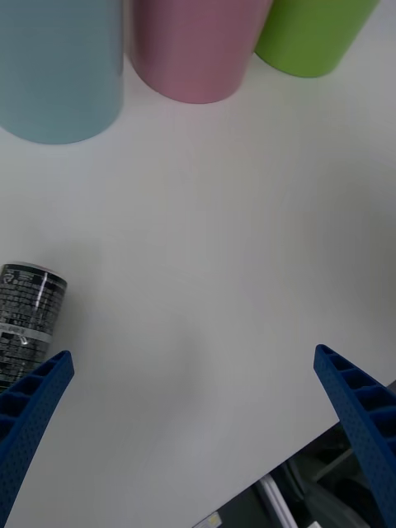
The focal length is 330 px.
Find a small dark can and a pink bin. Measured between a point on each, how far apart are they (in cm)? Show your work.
Small dark can: at (25, 331), depth ≈ 23.2 cm
Pink bin: at (195, 49), depth ≈ 32.7 cm
Offset across the image ≈ 29.3 cm
Depth offset = 32.7 − 23.2 = 9.5 cm
Total distance = √(offset across the image² + depth offset²) = √(29.3² + 9.5²) = 30.8 cm
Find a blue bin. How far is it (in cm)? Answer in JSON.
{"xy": [62, 73], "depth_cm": 26.6}
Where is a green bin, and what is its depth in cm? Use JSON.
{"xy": [313, 34], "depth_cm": 38.3}
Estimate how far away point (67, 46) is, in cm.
24.8
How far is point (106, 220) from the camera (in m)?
0.313
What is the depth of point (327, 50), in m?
0.406
